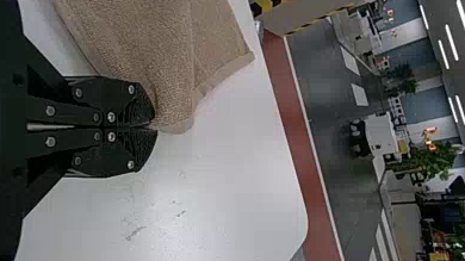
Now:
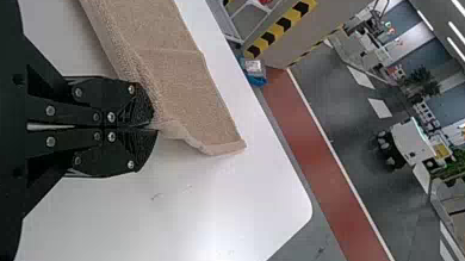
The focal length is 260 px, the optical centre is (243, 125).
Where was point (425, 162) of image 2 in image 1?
[384, 155]
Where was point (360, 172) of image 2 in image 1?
[328, 154]
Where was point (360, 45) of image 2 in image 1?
[358, 28]
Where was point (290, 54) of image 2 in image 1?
[291, 22]
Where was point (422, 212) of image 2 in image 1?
[371, 198]
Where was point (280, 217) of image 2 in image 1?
[279, 237]
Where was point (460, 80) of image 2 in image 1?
[436, 84]
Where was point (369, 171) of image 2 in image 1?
[336, 154]
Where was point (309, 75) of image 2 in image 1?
[303, 48]
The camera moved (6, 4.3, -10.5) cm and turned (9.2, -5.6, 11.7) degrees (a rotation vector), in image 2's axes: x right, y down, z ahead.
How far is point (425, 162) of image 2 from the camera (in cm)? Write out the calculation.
Same point in image 1: (384, 155)
Lens distortion: small
With the camera's turn undone = (384, 155) rotated by (-9.2, 5.6, -11.7) degrees = (431, 166)
Shift in x = 431 - 425 = 6 px, too small to triangulate
Depth by eye ≈ 714.7 cm
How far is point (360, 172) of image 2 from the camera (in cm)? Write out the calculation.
Same point in image 1: (328, 154)
Lens distortion: small
With the camera's turn undone = (328, 154) rotated by (-9.2, 5.6, -11.7) degrees = (369, 177)
Shift in x = 369 - 360 = 9 px, too small to triangulate
Depth by eye ≈ 323.9 cm
